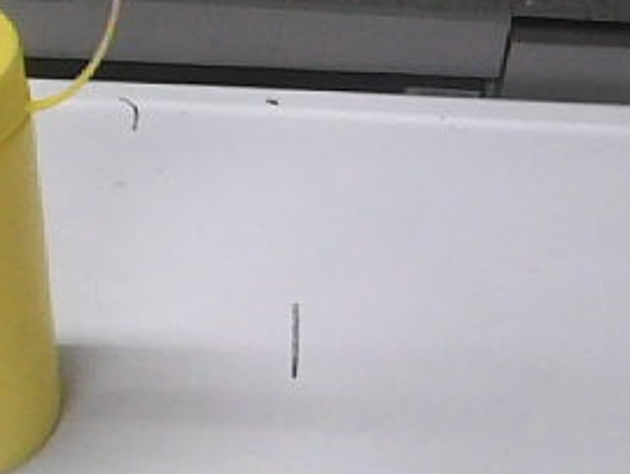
(1) At what distance from the camera does pixel (395, 40) appear? (Unit: cm) Use a full sentence.
Solution: Along the camera's viewing axis, pixel (395, 40) is 57.2 cm out.
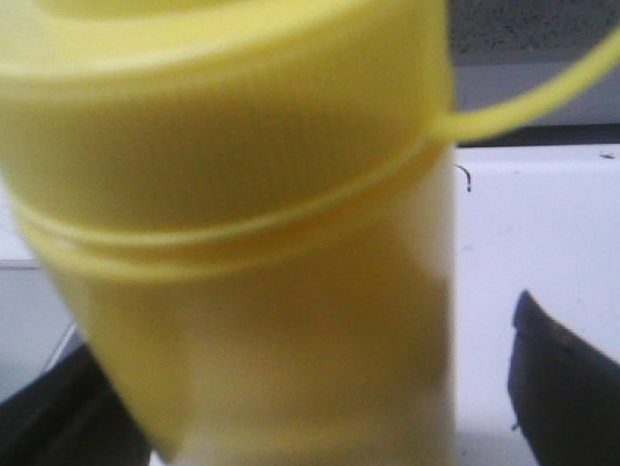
(2) At what distance from the camera does pixel (513, 254) appear? (Unit: cm) Use a full sentence.
Solution: Along the camera's viewing axis, pixel (513, 254) is 25.3 cm out.
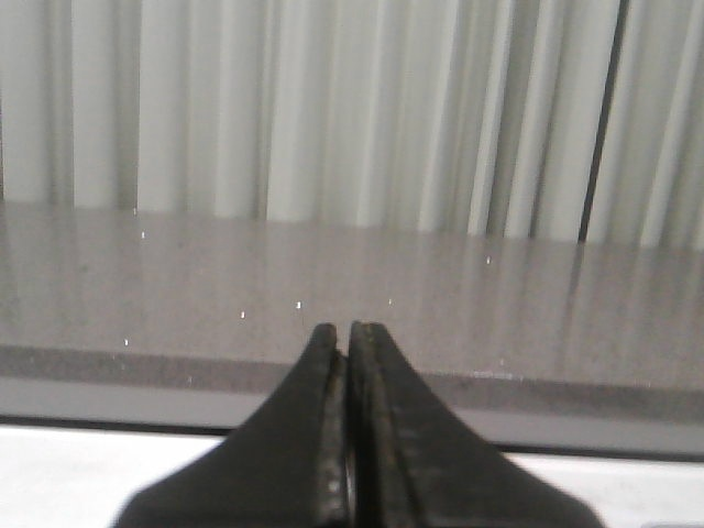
(3) At what distance from the camera does pixel (470, 193) appear? (Unit: cm) Use a full sentence.
Solution: Along the camera's viewing axis, pixel (470, 193) is 117.7 cm out.
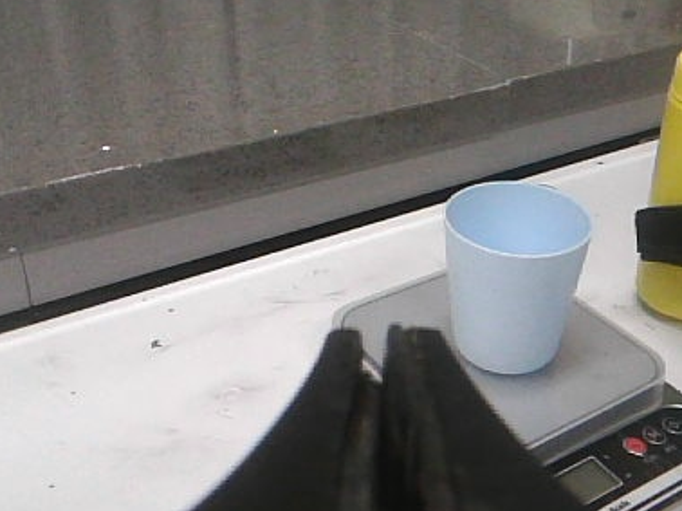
(4) At what distance from the camera does pixel (446, 347) appear? (Unit: cm) Use a full sentence.
Solution: Along the camera's viewing axis, pixel (446, 347) is 11.7 cm out.
